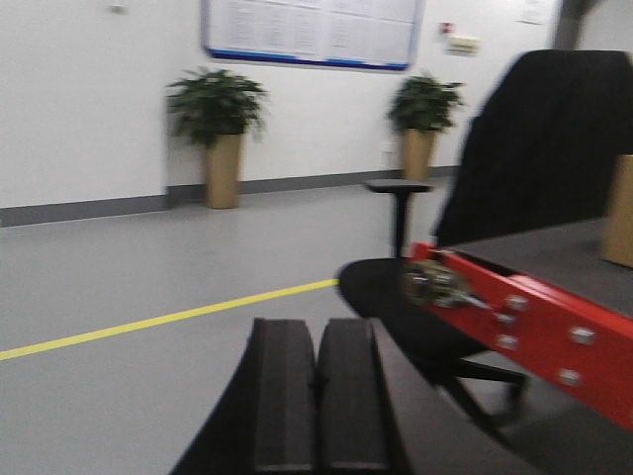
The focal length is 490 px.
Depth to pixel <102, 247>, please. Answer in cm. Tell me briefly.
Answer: Looking through the camera, pixel <102, 247> is about 258.4 cm away.
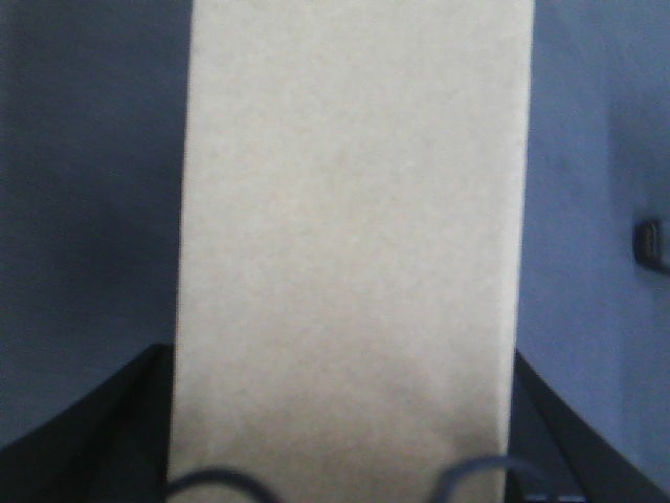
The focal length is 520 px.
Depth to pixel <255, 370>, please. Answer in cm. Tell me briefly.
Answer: Looking through the camera, pixel <255, 370> is about 7.8 cm away.
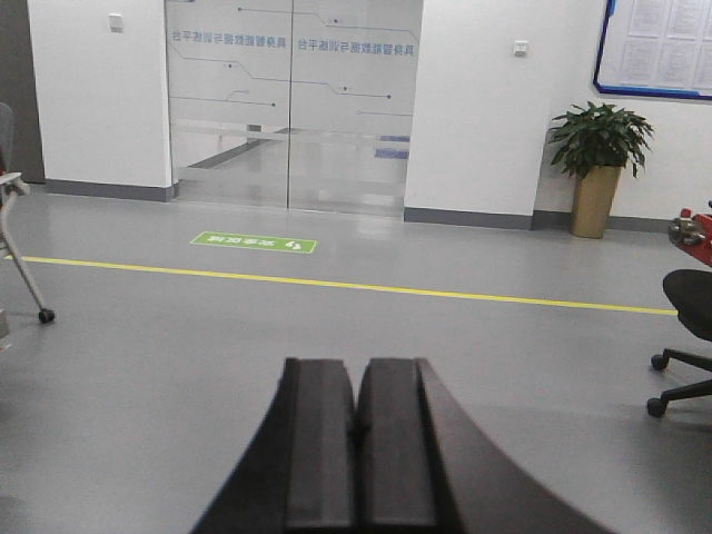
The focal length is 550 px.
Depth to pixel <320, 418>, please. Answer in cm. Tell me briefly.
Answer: Looking through the camera, pixel <320, 418> is about 9.4 cm away.
